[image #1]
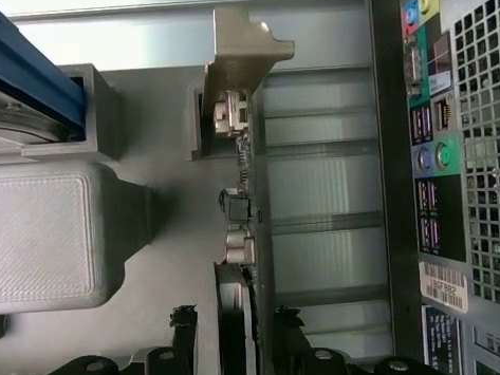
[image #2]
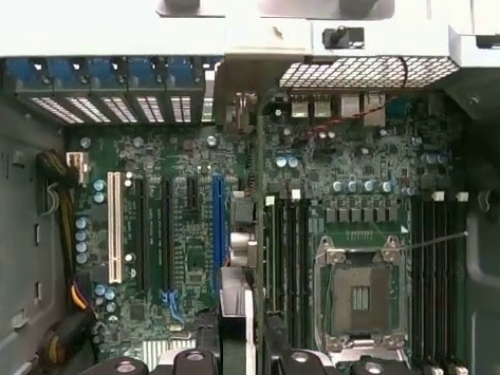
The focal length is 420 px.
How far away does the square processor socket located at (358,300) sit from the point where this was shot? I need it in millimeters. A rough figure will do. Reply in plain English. 348 millimeters, roughly.
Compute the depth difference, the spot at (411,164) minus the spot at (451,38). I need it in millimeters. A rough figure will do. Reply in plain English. The spot at (411,164) is 152 millimeters farther back.
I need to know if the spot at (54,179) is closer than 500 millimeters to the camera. Yes
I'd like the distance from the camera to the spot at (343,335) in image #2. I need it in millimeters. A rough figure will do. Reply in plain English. 343 millimeters or so.
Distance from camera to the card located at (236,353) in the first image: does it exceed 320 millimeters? No
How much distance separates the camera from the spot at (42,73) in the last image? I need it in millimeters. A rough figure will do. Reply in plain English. Roughly 214 millimeters from the viewpoint.
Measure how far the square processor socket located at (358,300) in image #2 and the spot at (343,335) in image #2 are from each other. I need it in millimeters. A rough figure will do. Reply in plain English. They're about 31 millimeters apart.
